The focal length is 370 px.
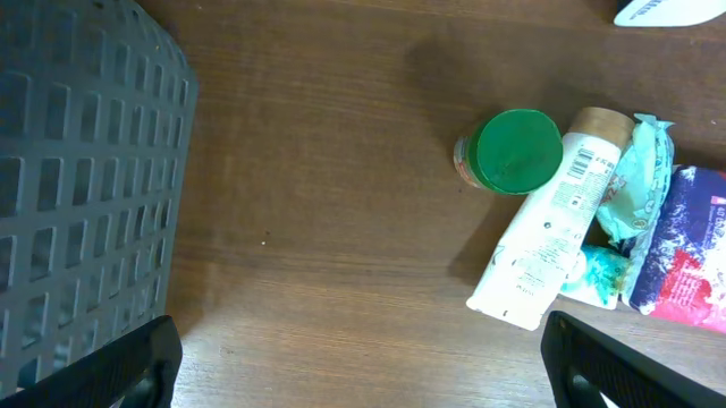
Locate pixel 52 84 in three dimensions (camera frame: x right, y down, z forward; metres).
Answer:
(-0.153, -0.059, 0.179)

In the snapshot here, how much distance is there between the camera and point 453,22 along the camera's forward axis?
0.355 m

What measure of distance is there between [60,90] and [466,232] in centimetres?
33.1

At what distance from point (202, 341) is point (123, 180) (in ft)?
0.701

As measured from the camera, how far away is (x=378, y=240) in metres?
0.376

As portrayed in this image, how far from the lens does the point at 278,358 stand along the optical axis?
1.284 feet

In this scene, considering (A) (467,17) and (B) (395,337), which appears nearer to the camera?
(A) (467,17)

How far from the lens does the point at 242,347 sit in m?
0.391

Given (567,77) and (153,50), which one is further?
(567,77)

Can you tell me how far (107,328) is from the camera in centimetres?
26.9

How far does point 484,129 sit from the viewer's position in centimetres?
28.0

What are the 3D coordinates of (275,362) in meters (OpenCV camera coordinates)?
(-0.096, 0.168, 0.392)

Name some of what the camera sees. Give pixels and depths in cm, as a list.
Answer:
- grey basket (78, 170): 20.8 cm

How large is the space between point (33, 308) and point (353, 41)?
1.041ft

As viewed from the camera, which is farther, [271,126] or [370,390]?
[370,390]

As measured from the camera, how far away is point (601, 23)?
0.351 meters

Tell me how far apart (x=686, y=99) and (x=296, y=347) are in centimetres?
46.4

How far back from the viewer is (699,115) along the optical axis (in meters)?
0.357
